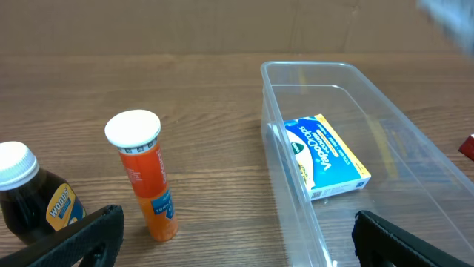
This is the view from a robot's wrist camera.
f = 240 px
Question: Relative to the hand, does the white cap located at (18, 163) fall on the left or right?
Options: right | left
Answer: left

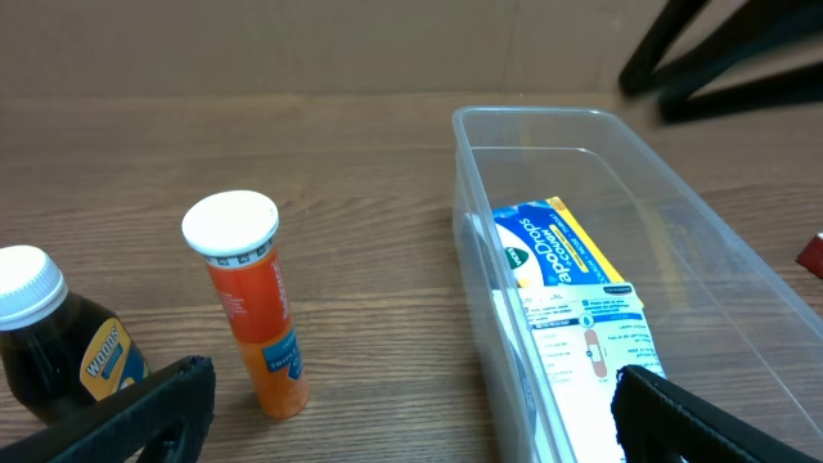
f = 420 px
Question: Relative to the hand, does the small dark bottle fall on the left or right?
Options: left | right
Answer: left

